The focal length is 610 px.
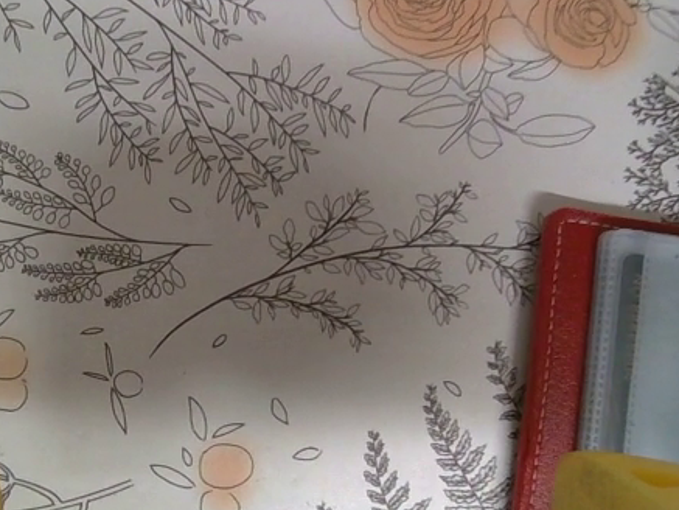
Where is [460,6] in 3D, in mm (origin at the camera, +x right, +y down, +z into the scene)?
(31, -63, 157)

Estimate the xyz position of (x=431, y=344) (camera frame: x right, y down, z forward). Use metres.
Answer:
(0.022, 0.022, 0.151)

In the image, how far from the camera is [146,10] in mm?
144

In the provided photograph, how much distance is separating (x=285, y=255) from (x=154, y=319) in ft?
0.114

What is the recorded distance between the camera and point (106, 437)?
5.44 inches

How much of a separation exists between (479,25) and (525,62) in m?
0.015

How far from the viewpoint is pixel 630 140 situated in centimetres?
16.2

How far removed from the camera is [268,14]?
0.488ft

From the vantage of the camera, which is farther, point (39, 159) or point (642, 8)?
point (642, 8)

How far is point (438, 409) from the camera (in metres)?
0.151

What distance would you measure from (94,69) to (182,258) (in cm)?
5.1

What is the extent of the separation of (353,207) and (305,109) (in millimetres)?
27

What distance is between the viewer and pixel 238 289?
0.474ft

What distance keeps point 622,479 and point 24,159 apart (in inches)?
5.36

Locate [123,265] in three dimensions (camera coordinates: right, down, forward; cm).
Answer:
(-5.2, 0.2, 14.1)

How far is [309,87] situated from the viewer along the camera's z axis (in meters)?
0.150

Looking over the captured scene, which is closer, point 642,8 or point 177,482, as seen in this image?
point 177,482

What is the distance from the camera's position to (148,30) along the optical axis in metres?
0.144

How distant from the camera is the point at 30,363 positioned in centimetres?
13.6

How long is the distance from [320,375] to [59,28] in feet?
0.345
